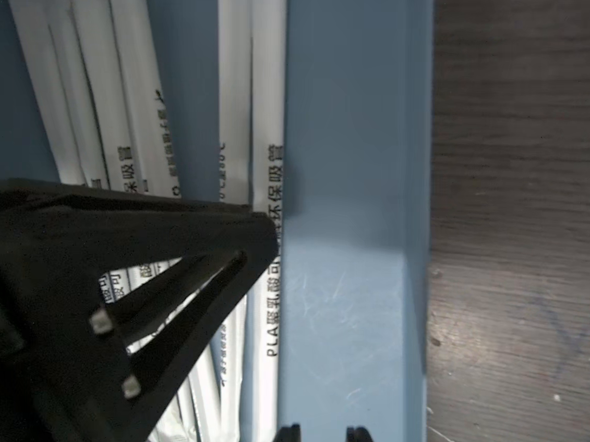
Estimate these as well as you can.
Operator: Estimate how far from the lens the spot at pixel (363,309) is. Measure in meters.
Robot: ~0.148 meters
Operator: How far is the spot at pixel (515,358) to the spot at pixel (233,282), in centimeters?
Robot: ~11.6 centimeters
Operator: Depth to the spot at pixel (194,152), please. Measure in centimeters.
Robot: ~16.0 centimeters
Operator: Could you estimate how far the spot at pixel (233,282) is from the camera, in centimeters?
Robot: ~11.9 centimeters
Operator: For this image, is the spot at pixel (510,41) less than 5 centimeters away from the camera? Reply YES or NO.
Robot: NO
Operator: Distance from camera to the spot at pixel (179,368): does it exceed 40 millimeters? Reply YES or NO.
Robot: YES
